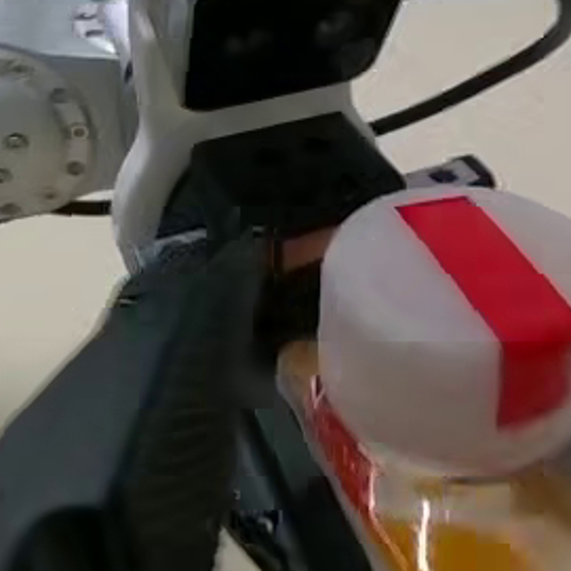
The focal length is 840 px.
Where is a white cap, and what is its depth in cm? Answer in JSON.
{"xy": [462, 293], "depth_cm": 9.9}
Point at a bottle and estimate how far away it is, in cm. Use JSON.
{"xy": [496, 498], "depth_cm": 10.3}
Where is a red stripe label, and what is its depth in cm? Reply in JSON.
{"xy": [527, 314], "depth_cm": 9.6}
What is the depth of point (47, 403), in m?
0.07
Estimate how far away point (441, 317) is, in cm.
9.6
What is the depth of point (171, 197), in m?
0.19
